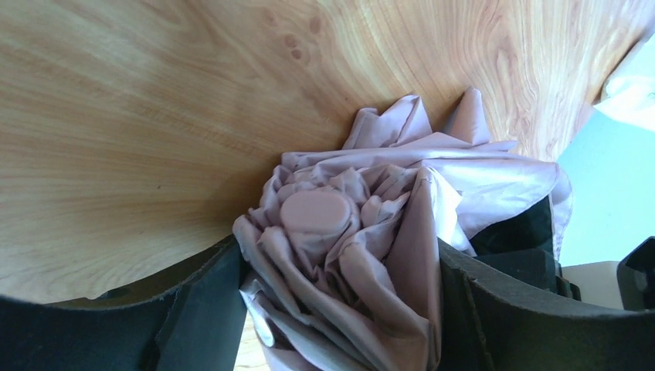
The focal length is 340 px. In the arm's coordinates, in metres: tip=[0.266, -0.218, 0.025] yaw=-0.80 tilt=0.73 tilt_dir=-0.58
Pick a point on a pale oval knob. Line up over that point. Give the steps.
Pale oval knob: pixel (314, 212)
Going straight down, the gripper lands at: (299, 200)
Offset right in the picture ≈ -0.017 m (measured parallel to the ground, though from here the point appears right of the landing spot)
Offset up in the picture ≈ 0.031 m (measured parallel to the ground, though from here the point appears below the landing spot)
Picture right, in the arm's axes = (cos(yaw), sin(yaw)) = (cos(-0.80), sin(-0.80)) = (0.697, -0.717)
Picture up, in the arm's axes = (-sin(yaw), cos(yaw)) = (0.717, 0.697)
Move = offset right * picture right + offset up * picture up = -0.017 * (0.697, -0.717) + 0.031 * (0.717, 0.697) = (0.010, 0.034) m
Goal = tip + move = (0.266, -0.218) + (0.010, 0.034) = (0.276, -0.184) m
Distance to move = sqrt(0.010^2 + 0.034^2) = 0.035 m
Lined up before moving (within 0.02 m)? 0.035 >= 0.02, so no
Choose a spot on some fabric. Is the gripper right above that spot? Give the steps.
Fabric: pixel (422, 185)
Going straight down, the gripper lands at: (299, 200)
Offset right in the picture ≈ 0.018 m
Offset up in the picture ≈ 0.034 m
Picture right, in the arm's axes = (cos(yaw), sin(yaw)) = (cos(-0.80), sin(-0.80)) = (0.697, -0.717)
Picture up, in the arm's axes = (-sin(yaw), cos(yaw)) = (0.717, 0.697)
Move = offset right * picture right + offset up * picture up = 0.018 * (0.697, -0.717) + 0.034 * (0.717, 0.697) = (0.037, 0.011) m
Goal = tip + move = (0.266, -0.218) + (0.037, 0.011) = (0.303, -0.207) m
Distance to move = sqrt(0.037^2 + 0.011^2) = 0.039 m
Lined up (within 0.02 m)? 0.039 >= 0.02, so no
